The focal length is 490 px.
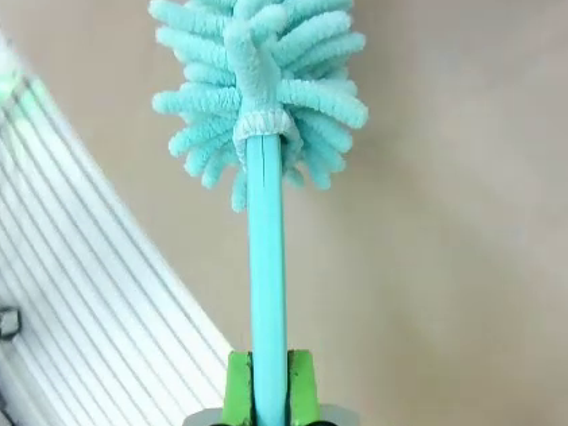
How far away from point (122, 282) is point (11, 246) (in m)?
0.217

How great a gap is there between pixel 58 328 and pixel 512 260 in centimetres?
57.3

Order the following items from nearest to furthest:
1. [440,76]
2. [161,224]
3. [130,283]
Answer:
[440,76] → [161,224] → [130,283]

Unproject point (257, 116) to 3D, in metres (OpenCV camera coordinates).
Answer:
(-0.007, -0.026, 0.129)

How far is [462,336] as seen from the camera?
32.3cm

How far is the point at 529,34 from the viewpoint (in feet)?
0.943

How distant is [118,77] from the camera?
1.394 ft

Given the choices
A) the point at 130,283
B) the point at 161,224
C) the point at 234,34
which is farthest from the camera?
the point at 130,283

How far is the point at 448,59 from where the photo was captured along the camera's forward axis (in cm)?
31.3

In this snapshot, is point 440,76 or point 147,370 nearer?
point 440,76

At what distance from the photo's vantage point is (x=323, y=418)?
11.0 cm

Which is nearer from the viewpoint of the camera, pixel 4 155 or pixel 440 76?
pixel 440 76

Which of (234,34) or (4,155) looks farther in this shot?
(4,155)

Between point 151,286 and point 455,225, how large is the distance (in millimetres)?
366

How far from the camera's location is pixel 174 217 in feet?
1.345

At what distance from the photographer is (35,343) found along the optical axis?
0.638 meters

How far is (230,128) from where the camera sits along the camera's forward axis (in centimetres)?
14.4

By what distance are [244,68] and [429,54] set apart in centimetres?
23.3

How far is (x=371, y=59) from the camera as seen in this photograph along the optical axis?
0.334 m

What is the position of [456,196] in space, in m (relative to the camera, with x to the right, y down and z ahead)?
(0.116, -0.012, 0.319)

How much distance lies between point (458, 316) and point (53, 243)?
0.517 metres

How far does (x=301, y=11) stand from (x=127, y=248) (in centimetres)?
47.9

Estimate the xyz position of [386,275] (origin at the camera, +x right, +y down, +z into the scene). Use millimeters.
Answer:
(73, 44, 343)
